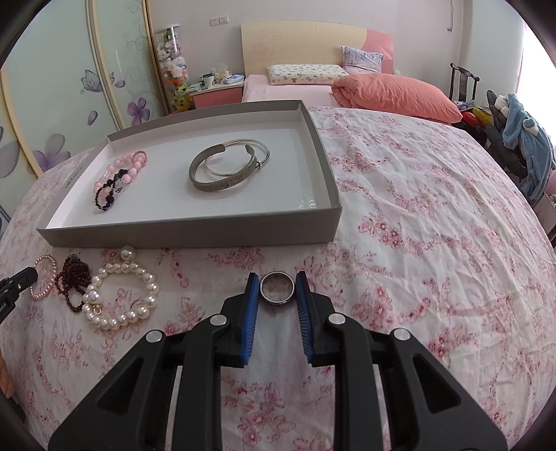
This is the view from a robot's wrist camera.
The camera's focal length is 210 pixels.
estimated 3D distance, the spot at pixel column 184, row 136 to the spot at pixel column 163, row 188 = 11 centimetres
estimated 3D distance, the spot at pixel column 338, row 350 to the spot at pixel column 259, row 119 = 28 centimetres
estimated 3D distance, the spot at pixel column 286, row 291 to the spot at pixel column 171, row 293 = 8 centimetres
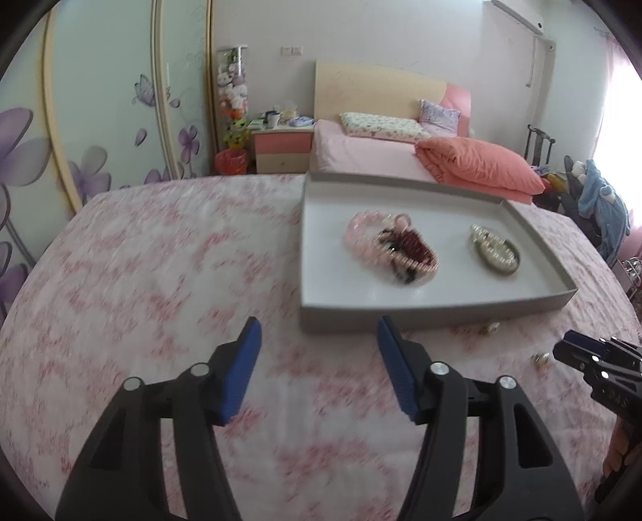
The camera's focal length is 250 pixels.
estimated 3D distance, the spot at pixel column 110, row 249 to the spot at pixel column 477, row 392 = 36 centimetres
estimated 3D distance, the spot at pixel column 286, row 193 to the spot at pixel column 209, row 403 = 30 centimetres
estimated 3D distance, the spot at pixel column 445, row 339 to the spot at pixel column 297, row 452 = 14 centimetres
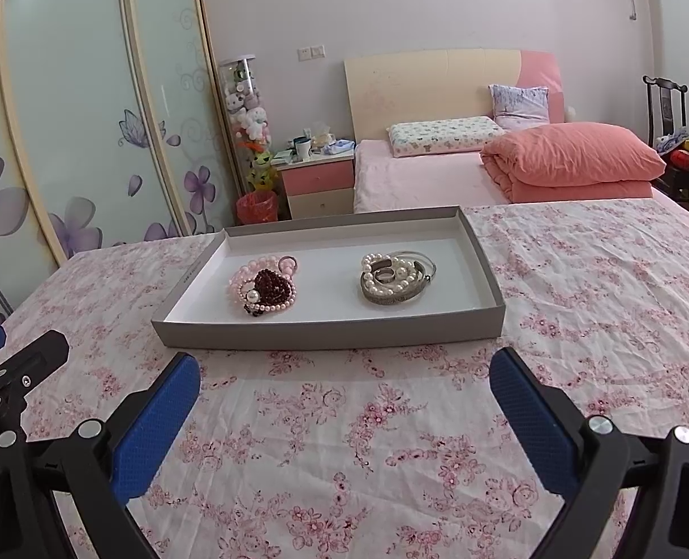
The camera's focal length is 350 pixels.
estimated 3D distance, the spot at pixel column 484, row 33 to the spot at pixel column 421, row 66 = 53 centimetres
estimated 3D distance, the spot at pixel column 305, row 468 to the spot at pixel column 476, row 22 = 246 centimetres
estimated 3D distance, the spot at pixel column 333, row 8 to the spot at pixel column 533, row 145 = 158 centimetres
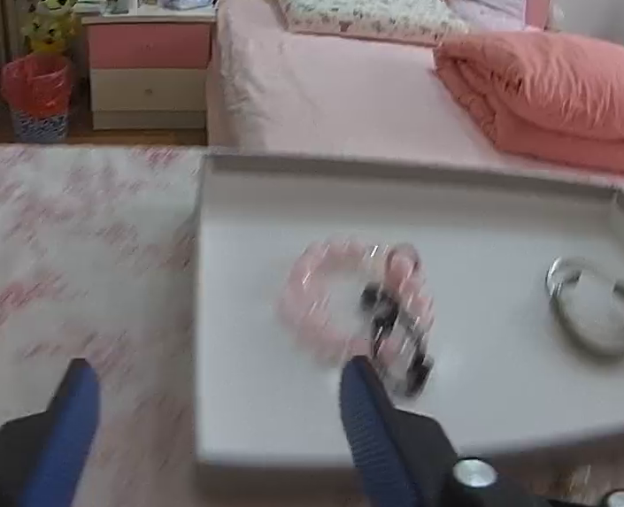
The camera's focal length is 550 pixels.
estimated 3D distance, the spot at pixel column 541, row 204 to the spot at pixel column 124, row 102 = 175 centimetres
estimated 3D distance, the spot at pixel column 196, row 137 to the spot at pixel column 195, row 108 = 11 centimetres
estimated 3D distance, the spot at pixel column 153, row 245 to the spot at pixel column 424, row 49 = 164 centimetres
